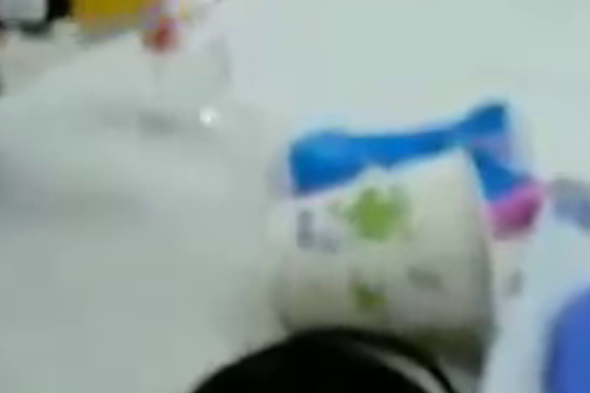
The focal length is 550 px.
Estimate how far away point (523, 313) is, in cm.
20.4
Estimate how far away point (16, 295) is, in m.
0.28
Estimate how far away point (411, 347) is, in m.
0.19
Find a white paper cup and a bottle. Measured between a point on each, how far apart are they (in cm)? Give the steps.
White paper cup: pixel (385, 251), depth ≈ 19.0 cm
Bottle: pixel (185, 42), depth ≈ 37.6 cm
Gap in the image plane ≈ 17.0 cm
Depth gap = 37.6 - 19.0 = 18.6 cm
Distance = √(gap in the image plane² + depth gap²) = √(17.0² + 18.6²) = 25.2 cm
